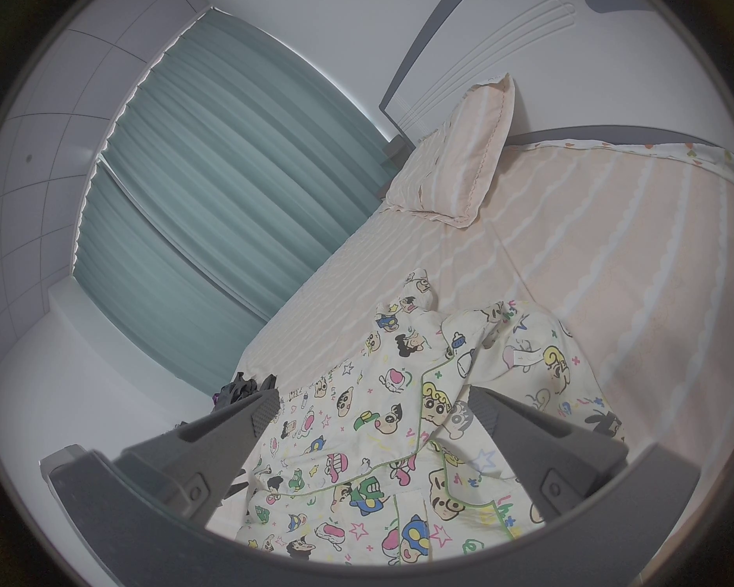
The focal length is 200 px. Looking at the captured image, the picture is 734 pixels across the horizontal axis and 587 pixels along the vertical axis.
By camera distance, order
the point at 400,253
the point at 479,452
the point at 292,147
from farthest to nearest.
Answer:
the point at 292,147 → the point at 400,253 → the point at 479,452

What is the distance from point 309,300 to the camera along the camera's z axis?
928mm

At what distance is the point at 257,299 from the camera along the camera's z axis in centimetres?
160.6

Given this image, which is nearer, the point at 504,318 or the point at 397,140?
the point at 504,318

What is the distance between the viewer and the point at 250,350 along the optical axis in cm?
131.3

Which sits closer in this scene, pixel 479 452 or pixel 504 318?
pixel 479 452

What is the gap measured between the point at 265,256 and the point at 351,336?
1.342 meters

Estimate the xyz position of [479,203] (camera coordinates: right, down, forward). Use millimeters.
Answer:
(240, -192, 374)

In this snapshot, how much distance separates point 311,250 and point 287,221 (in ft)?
0.930

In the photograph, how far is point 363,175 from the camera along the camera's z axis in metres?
1.386

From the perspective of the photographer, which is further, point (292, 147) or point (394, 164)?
point (394, 164)

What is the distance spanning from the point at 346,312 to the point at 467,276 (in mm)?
331

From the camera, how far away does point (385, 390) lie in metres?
0.275

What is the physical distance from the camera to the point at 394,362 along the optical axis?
28.6 centimetres

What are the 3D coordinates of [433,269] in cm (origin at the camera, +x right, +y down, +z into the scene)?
(12.8, -4.7, 37.8)

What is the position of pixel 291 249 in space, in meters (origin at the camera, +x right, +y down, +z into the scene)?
(-0.583, -0.337, 1.497)

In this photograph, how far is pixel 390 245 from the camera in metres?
0.626

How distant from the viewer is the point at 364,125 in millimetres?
1207

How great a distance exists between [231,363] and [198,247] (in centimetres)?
125.7

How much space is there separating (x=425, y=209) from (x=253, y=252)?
138.8 cm

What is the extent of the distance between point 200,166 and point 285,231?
0.862 meters

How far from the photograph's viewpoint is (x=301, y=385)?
461 mm

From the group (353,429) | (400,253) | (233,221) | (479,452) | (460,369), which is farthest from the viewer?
(233,221)
